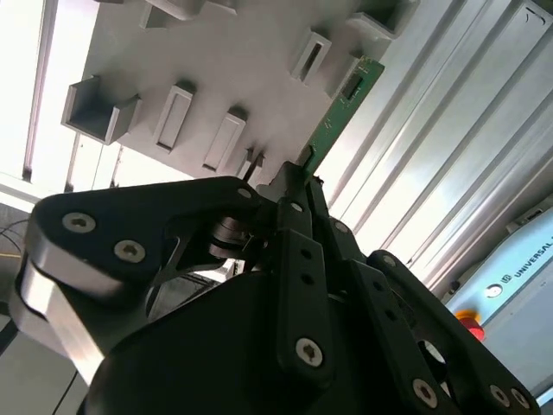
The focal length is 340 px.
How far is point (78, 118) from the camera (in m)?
0.26
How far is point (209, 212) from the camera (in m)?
0.10
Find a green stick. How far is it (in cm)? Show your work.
Location: (340, 111)
Edges: (302, 168), (375, 60)
Span in the image = sqrt((375 - 302)^2 + (168 - 60)^2) = 130 px
Actual span: about 5.8 cm
Depth = focal length * actual span / span in the image = 340 * 5.8 / 130 = 15.2 cm
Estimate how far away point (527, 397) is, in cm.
8.5
